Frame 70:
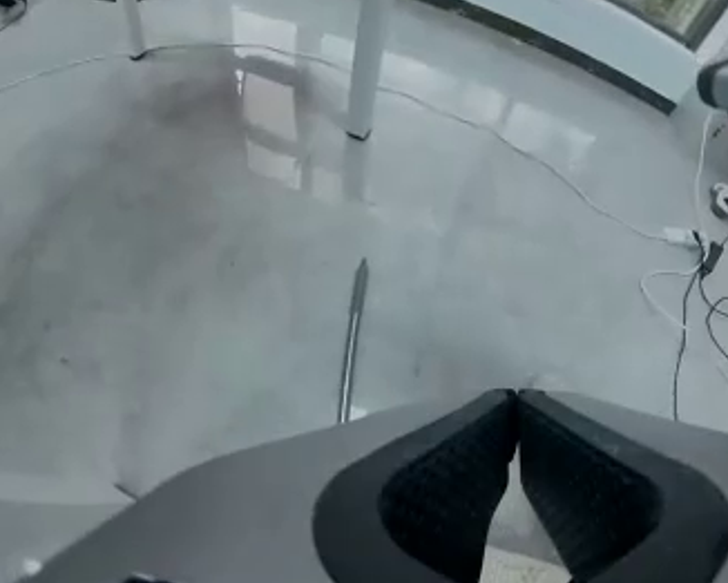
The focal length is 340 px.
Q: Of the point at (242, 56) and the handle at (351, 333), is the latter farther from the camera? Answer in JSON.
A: {"estimate": false}
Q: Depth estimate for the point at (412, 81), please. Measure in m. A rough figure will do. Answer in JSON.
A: {"estimate_m": 0.97}
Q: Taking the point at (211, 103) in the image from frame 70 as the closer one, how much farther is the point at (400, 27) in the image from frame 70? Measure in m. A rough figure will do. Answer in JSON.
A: {"estimate_m": 0.34}
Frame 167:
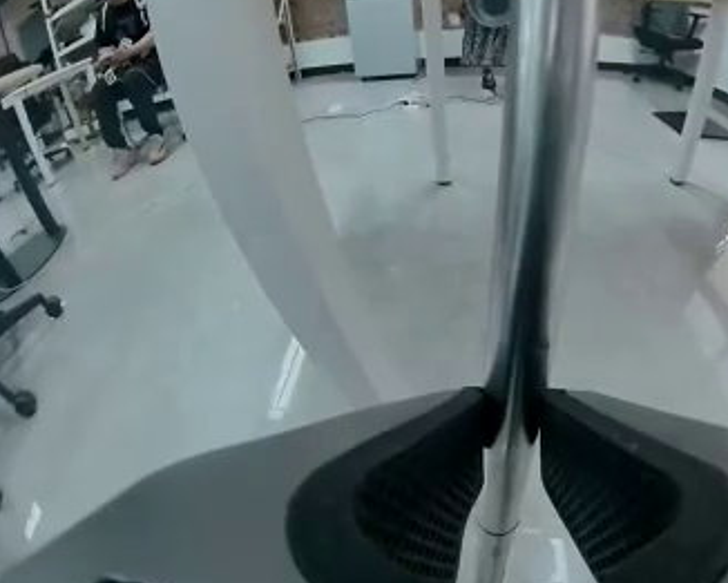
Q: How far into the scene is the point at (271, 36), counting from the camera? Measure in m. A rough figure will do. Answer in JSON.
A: {"estimate_m": 0.15}
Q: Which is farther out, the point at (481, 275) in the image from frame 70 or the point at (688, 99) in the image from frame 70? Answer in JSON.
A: {"estimate": "point at (688, 99) in the image from frame 70"}
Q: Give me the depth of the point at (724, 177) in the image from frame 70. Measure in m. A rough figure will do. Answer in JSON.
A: {"estimate_m": 0.92}
